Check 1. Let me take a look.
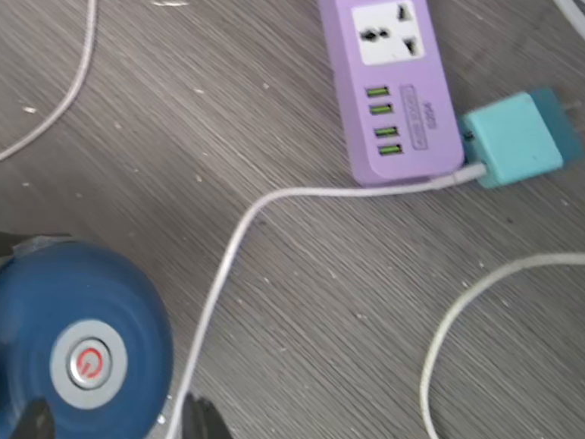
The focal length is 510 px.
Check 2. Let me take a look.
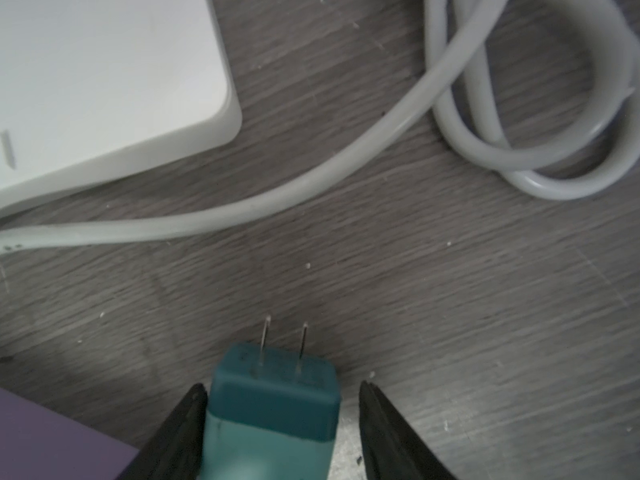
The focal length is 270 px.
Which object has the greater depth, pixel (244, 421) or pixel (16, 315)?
pixel (16, 315)

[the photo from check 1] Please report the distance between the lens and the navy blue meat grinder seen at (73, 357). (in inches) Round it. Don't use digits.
eight inches

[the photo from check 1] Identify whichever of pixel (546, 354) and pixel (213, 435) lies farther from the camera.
pixel (546, 354)

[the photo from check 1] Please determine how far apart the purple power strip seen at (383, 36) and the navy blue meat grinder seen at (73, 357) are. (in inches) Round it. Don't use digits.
nine inches

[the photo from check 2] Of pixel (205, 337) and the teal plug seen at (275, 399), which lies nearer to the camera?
the teal plug seen at (275, 399)

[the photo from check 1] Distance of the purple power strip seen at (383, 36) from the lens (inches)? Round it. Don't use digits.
twelve inches

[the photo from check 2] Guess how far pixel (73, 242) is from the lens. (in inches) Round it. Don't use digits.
three inches

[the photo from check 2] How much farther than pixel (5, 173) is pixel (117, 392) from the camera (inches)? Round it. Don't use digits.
one inch

